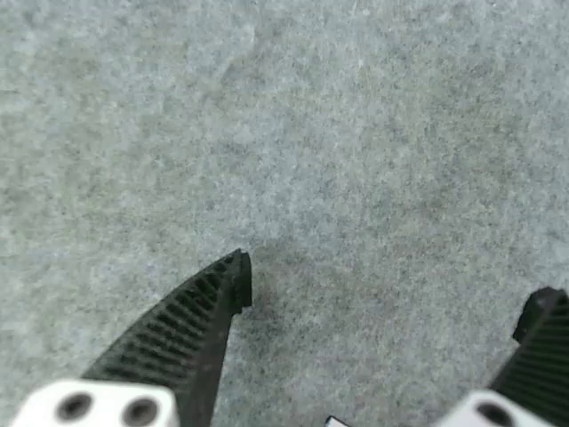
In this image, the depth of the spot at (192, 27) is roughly 14.0 cm.
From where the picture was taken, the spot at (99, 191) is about 13.1 cm away.
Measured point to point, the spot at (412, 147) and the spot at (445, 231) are 3.3 cm apart.
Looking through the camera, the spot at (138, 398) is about 7.2 cm away.
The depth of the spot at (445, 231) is 14.8 cm.
